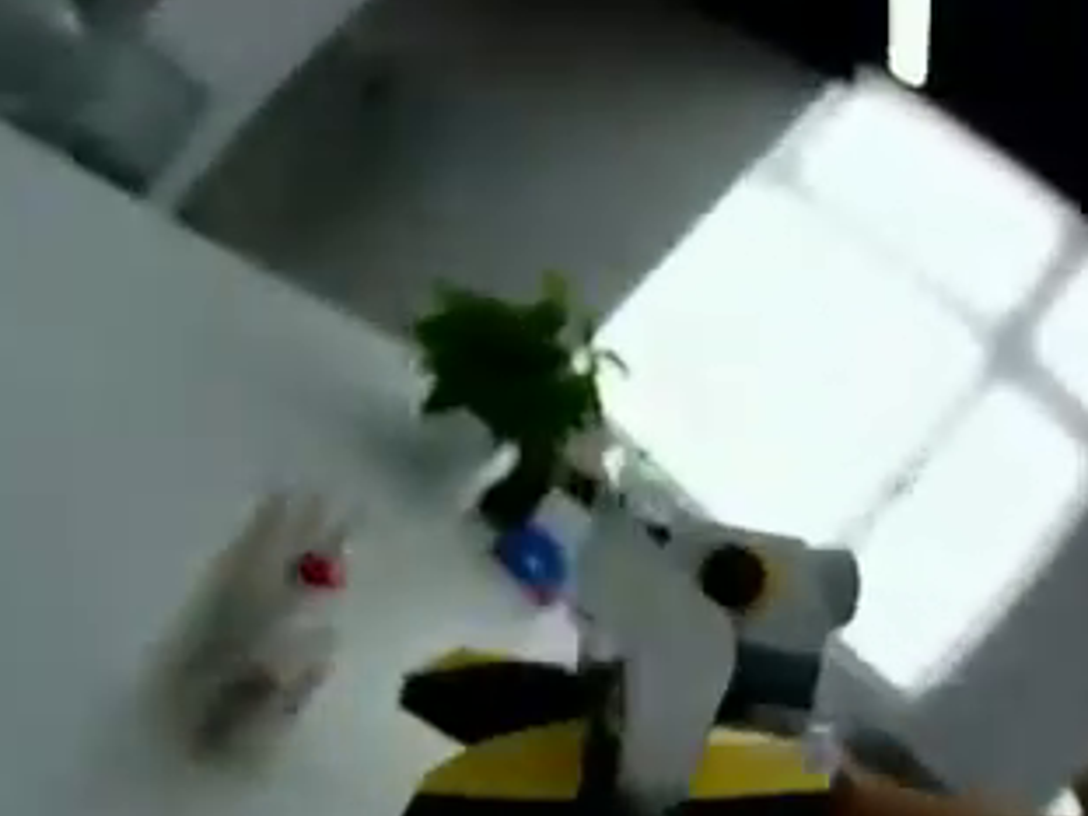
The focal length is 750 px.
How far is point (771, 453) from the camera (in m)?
2.42
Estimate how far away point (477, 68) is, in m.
3.02
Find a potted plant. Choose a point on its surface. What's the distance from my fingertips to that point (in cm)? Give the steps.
Where the fingertips would meet: pixel (578, 690), depth ≈ 12.4 cm
Potted plant: pixel (516, 365), depth ≈ 115.5 cm
Ahead = object depth − fingertip depth = 115.5 − 12.4 = 103.1 cm
Right of the fingertips ≈ -11.8 cm
Down from the fingertips ≈ -10.9 cm
Total distance = √(ahead² + right² + down²) = √(103.1² + (-11.8)² + (-10.9)²) = 104.3 cm
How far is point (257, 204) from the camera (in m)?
3.19
